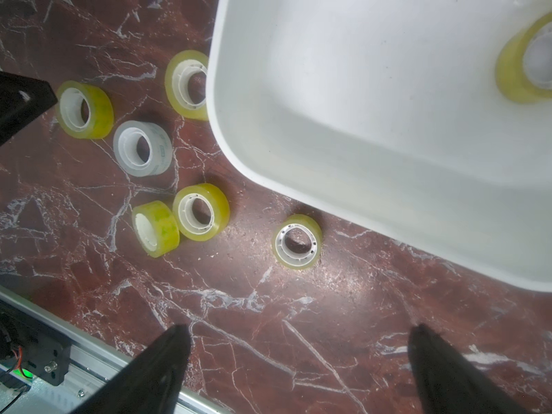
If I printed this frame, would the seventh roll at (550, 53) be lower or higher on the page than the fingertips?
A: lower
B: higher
B
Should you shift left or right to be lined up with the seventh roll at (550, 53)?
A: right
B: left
A
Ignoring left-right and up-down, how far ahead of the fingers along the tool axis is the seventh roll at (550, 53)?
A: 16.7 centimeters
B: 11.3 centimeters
B
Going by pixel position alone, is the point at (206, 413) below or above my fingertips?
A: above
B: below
B
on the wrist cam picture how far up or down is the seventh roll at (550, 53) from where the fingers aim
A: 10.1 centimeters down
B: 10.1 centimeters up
B
